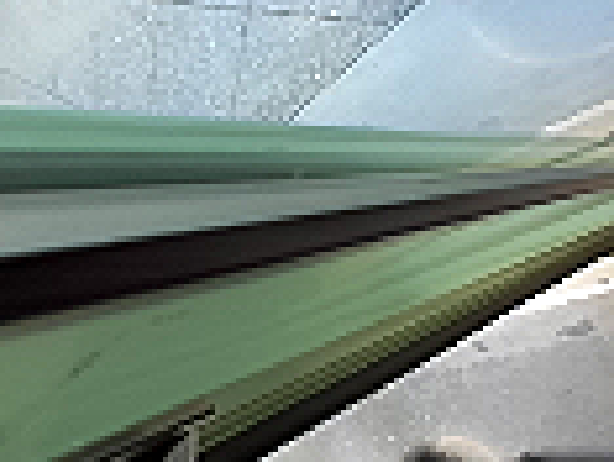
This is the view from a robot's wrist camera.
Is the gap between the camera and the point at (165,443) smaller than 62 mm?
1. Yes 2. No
2.
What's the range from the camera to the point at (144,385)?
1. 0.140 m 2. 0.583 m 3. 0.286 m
1.
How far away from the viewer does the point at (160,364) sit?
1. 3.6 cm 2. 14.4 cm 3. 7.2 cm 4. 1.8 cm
2.
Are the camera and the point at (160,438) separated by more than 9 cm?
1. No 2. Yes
2.
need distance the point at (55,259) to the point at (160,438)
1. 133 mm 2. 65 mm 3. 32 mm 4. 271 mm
2.
